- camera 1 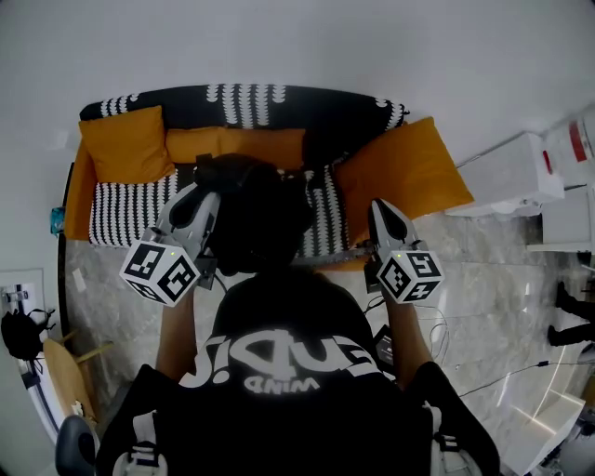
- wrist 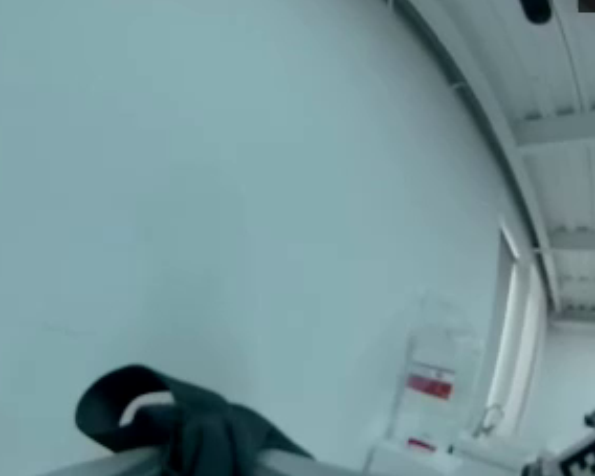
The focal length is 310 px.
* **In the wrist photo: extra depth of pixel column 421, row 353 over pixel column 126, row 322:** 0.816 m
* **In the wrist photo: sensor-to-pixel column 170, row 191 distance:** 0.706 m
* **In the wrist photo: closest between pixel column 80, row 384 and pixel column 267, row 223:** pixel column 80, row 384
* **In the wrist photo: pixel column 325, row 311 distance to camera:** 1.056 m
